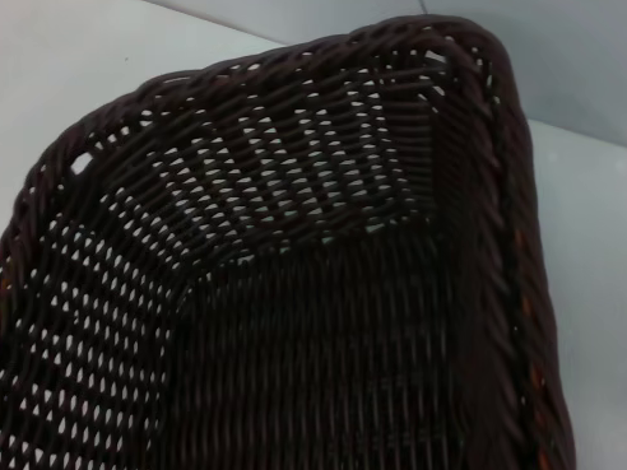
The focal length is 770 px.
depth from camera for the point at column 111, row 115
Report lengths in cm. Return JSON.
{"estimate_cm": 33.4}
Which one is farther, camera-wise: the point at column 223, row 344 or the point at column 348, row 419? Return JSON.
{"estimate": "point at column 223, row 344"}
What's the spatial distance between the point at column 370, row 55 and the point at column 283, row 196? Report lengths in cm. Return JSON.
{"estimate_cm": 8.8}
Which is the more distant of the point at column 130, row 340 and the point at column 23, row 56? Return JSON.
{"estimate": "point at column 23, row 56"}
Determine whether the point at column 370, row 55 or the point at column 283, row 196 is closer to the camera. Return JSON.
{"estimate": "point at column 370, row 55"}
How far is the point at column 223, row 344 away from the point at column 111, row 115? Report lengths in cm. Return JSON.
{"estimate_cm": 11.5}
Length of the straight line joining the point at column 23, row 56 and the point at column 348, row 419? Report lengths in cm. Return JSON.
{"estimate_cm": 40.7}
